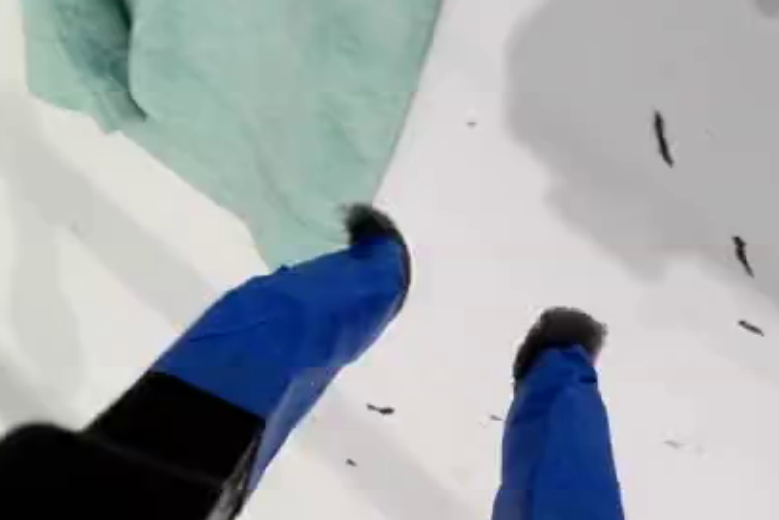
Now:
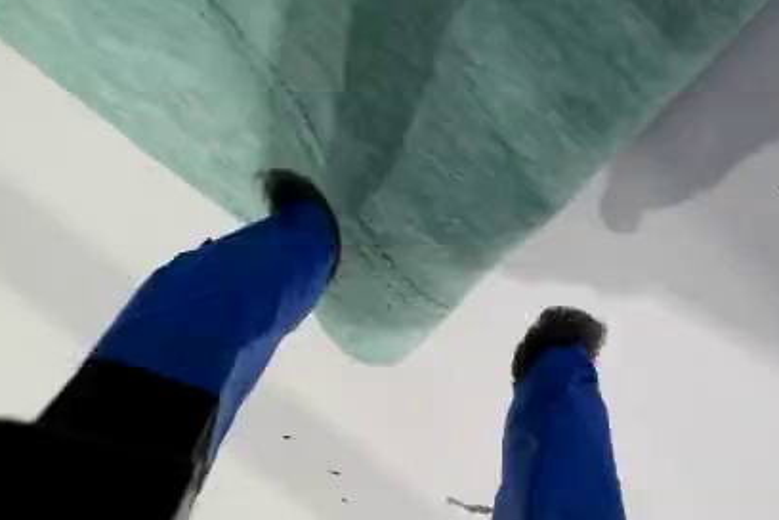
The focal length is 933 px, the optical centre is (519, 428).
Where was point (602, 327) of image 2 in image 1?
moved
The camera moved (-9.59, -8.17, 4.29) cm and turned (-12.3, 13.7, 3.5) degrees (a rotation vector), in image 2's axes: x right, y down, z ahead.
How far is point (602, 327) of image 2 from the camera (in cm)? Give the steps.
Same point in image 1: it moved, so can't triangulate
Depth by eye ≈ 15.0 cm
